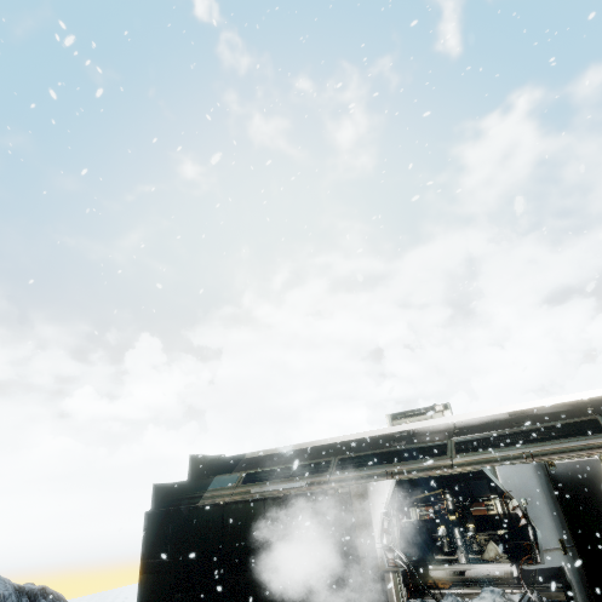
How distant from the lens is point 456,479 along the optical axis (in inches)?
631

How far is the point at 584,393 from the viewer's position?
11.4m

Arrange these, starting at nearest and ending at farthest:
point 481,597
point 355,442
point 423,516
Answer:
point 481,597 < point 355,442 < point 423,516

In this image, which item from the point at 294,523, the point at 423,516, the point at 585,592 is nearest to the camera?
the point at 585,592

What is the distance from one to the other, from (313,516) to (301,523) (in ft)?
1.43

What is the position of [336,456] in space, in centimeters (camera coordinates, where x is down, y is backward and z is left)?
(543, -1351, -121)

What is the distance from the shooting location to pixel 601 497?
824 centimetres

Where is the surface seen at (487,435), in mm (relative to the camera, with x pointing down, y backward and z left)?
(3845, -11027, -5260)

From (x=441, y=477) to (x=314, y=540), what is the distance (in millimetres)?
7788

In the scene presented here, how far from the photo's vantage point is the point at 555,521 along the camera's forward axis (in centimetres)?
828

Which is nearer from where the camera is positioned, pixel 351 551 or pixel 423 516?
pixel 351 551

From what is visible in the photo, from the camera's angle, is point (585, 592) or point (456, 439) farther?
point (456, 439)

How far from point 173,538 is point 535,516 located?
10.9m

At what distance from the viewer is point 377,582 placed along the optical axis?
9.51 metres

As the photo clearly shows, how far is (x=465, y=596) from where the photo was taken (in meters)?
11.8

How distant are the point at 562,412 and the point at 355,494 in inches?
247

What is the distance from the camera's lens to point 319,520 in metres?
10.8

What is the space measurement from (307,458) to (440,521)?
605cm

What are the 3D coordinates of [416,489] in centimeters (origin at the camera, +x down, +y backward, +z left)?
(852, -1748, -514)

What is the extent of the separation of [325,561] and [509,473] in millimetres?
5321

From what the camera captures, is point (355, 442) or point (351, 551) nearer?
point (351, 551)

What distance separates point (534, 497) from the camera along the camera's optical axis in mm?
8439

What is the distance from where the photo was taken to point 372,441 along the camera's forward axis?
13.5 m
